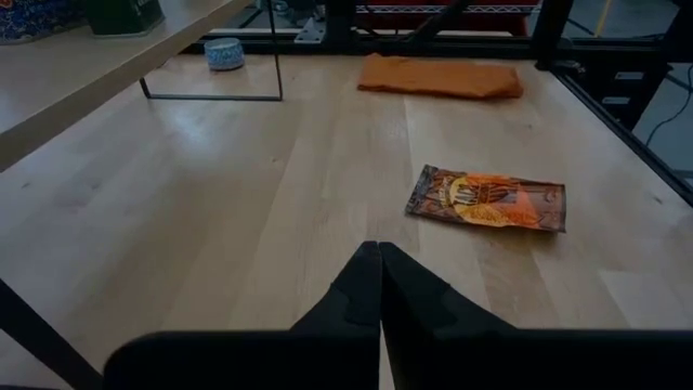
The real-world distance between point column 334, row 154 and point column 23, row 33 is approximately 0.25 m.
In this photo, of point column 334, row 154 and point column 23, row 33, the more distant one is point column 334, row 154.
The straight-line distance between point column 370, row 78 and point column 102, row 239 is 0.40 m.
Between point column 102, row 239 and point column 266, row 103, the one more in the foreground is point column 102, row 239.
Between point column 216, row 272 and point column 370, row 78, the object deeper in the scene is point column 370, row 78.
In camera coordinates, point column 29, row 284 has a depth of 0.25 m.
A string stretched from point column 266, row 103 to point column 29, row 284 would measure 0.32 m.
